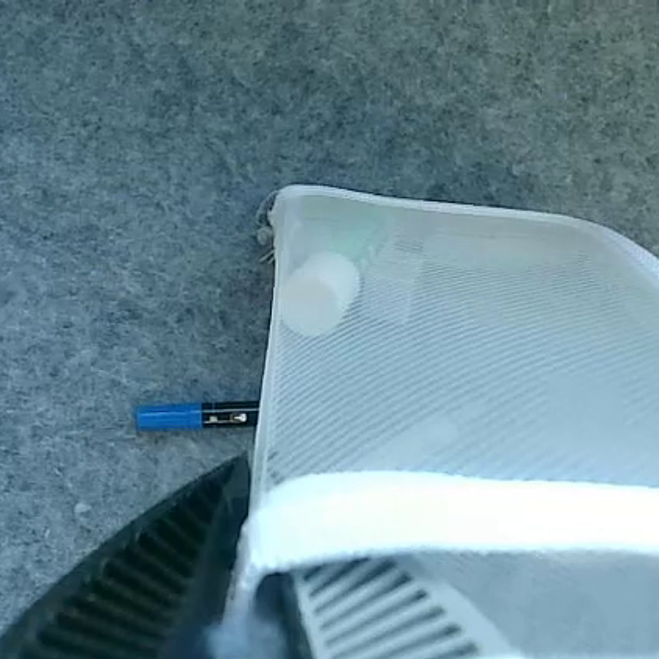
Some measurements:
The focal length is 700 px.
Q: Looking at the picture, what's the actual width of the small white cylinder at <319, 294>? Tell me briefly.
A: Edge to edge, the small white cylinder at <319, 294> spans 2.5 centimeters.
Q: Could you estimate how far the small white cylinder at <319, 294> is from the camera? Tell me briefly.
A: The distance from the camera to the small white cylinder at <319, 294> is 26.0 centimeters.
